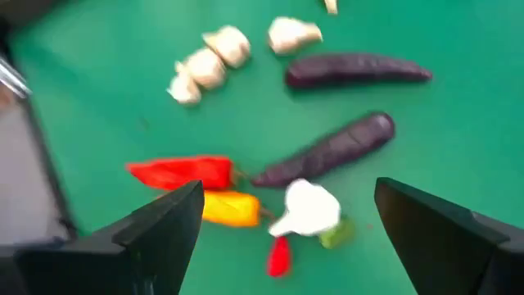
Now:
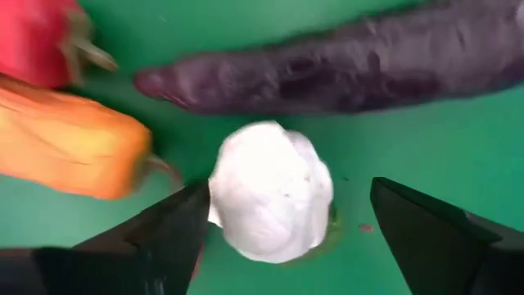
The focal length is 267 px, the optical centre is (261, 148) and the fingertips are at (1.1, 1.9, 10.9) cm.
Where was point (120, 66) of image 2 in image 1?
[246, 176]
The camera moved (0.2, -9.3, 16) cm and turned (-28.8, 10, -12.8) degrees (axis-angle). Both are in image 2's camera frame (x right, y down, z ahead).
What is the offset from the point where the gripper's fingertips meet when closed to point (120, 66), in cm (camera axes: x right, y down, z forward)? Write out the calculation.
In image 1: (246, 176)
Lens distortion: small
With the camera's turn undone = (246, 176) rotated by (28.8, -10, 12.8) degrees = (204, 25)
Disparity in x = 204 − 120 = 84 px
Pixels from centre = 204 − 261 = -57 px
Depth = (focal length × move right − pixels from centre × move ahead) ÷ disparity = (267 × 0.2 − (-57) × 16) ÷ 84 = (53.4 − (-912)) ÷ 84 = 965.4 ÷ 84 = 11.5 cm
Right of the camera = (x − centre x) × depth ÷ focal length = (120 − 261) × 11.5 ÷ 267 = -6.1 cm
Down from the camera = (y − centre y) × depth ÷ focal length = (66 − 148) × 11.5 ÷ 267 = -3.5 cm
From the fingertips = (right, down, depth) − fingertips = (-6.1, -3.5, 11.5) − (1.1, 1.9, 10.9) = (-7.2, -5.4, 0.6) cm
Would the fingertips close on that exact spot? no
